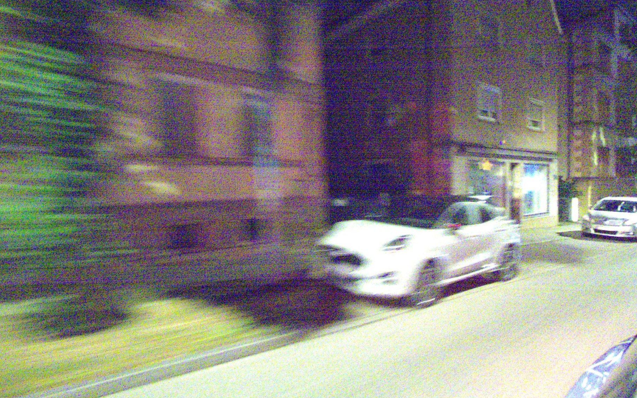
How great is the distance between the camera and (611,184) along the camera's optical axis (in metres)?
23.0

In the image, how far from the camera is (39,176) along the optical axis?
2858 millimetres

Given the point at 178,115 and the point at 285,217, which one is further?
the point at 285,217

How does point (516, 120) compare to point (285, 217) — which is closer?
point (285, 217)

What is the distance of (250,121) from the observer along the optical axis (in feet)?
25.4

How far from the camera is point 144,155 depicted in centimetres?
635

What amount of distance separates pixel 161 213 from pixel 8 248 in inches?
142

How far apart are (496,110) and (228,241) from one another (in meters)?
12.3

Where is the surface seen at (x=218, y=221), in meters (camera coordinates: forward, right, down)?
(7.16, -2.07, 0.44)

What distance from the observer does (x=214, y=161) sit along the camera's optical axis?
23.4 feet

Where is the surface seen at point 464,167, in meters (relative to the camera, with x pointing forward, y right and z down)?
(12.65, 5.31, -1.10)

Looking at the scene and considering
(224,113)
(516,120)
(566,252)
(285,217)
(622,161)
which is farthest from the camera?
(622,161)

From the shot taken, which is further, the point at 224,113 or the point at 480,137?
the point at 480,137

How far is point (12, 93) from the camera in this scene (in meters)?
2.94

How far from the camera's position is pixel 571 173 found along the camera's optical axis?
21.4 metres

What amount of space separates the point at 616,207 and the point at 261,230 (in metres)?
14.2

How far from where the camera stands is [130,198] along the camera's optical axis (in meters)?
6.28

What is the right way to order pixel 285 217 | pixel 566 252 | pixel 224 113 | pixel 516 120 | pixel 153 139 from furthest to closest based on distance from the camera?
1. pixel 516 120
2. pixel 566 252
3. pixel 285 217
4. pixel 224 113
5. pixel 153 139

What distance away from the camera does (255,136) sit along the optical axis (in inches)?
307

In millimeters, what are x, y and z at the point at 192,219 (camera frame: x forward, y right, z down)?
(6857, -2496, 383)

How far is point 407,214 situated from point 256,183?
3.32 meters

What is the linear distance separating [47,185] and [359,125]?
1408 cm

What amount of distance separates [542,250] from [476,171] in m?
5.03
